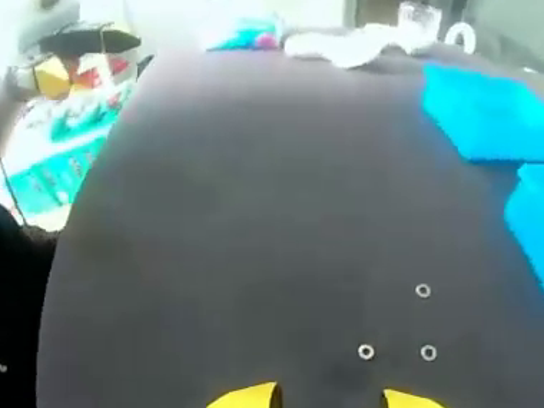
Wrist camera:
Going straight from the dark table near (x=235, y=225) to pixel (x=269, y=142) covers 0.10 metres.
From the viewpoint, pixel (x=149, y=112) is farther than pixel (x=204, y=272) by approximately 0.15 metres.
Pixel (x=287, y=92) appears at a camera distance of 0.34 metres.
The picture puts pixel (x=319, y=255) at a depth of 0.19 metres.
